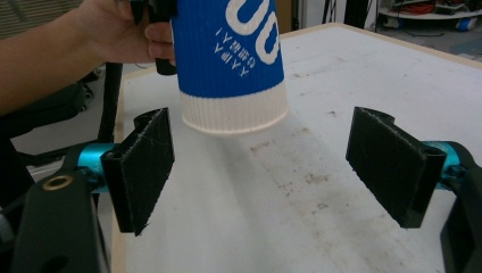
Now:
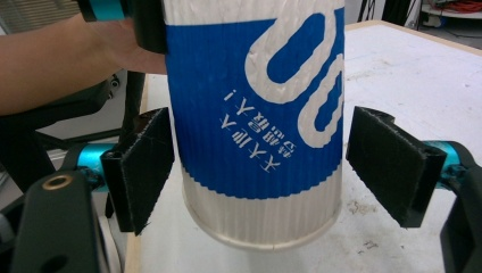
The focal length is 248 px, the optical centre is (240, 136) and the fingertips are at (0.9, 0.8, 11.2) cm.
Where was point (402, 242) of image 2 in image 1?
[347, 201]
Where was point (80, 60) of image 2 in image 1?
[64, 57]
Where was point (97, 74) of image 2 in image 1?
[80, 69]
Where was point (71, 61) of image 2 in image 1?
[55, 59]
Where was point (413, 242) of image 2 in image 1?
[355, 201]
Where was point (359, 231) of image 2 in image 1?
[313, 196]
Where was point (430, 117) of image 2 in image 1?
[374, 103]
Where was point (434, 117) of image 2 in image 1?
[377, 102]
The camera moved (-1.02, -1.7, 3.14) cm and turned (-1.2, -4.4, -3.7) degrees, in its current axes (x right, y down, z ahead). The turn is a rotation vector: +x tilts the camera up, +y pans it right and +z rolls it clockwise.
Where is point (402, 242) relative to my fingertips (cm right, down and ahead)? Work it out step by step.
Same point in image 1: (347, 201)
Lens distortion: small
Without the rotation = (347, 201) rotated by (1.2, 4.4, 3.7) degrees = (365, 205)
Shift in x = 365 − 402 = -37 px
Pixels from centre = 365 − 240 = 125 px
Depth = (focal length × move right − pixels from centre × move ahead) ÷ shift = (248 × (-1.02) − 125 × 3.14) ÷ (-37) = (-252.96 − 392.5) ÷ (-37) = -645.46 ÷ (-37) = 17.4 cm
Right of the camera ≈ 11.6 cm
Down from the camera ≈ 7.5 cm
Offset = (right, down, depth) − fingertips = (11.6, 7.5, 17.4) − (0.9, 0.8, 11.2) = (10.7, 6.7, 6.2) cm
Between the fingers? no
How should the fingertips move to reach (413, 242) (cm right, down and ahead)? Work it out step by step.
Same point in image 1: (355, 201)
Lens distortion: small
Without the rotation = (355, 201) rotated by (1.2, 4.4, 3.7) degrees = (374, 206)
Shift in x = 374 − 413 = -39 px
Pixels from centre = 374 − 240 = 134 px
Depth = (focal length × move right − pixels from centre × move ahead) ÷ shift = (248 × (-1.02) − 134 × 3.14) ÷ (-39) = (-252.96 − 420.76) ÷ (-39) = -673.72 ÷ (-39) = 17.3 cm
Right of the camera ≈ 12.2 cm
Down from the camera ≈ 7.5 cm
Offset = (right, down, depth) − fingertips = (12.2, 7.5, 17.3) − (0.9, 0.8, 11.2) = (11.3, 6.7, 6.1) cm
Between the fingers? no
